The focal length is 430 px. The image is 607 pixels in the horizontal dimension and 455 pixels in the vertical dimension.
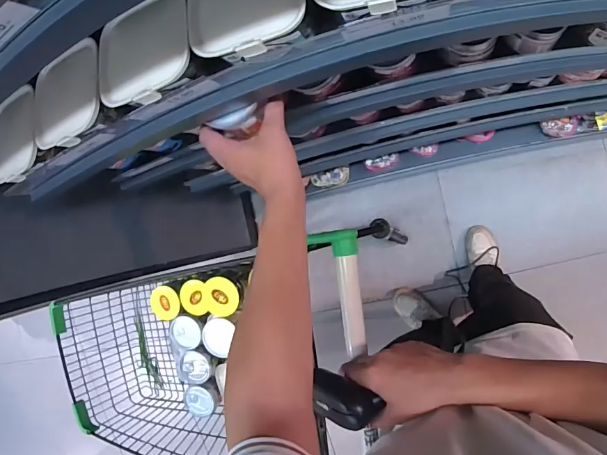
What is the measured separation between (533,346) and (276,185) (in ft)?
1.404

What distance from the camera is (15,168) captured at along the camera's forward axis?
43.7cm

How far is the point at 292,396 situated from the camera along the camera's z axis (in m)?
0.368

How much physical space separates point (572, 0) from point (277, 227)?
383 mm

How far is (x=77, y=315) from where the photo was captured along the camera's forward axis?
3.333ft

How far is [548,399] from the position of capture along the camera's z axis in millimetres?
325

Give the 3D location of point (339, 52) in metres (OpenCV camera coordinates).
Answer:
(0.030, -0.171, 0.392)

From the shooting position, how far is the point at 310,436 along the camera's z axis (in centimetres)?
35.5

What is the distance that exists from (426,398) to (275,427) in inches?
6.26

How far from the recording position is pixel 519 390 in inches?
13.60

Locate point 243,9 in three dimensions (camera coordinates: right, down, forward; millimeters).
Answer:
(-61, -195, 348)

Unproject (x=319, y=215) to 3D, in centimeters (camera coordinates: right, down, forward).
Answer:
(5.4, -4.1, 146.1)

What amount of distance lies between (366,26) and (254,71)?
120 mm

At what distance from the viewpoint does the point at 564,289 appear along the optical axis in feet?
4.080

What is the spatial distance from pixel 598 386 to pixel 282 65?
0.431m

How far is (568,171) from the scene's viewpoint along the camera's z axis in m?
1.212

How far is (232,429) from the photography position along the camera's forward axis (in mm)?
342

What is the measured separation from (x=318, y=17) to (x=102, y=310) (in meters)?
1.026
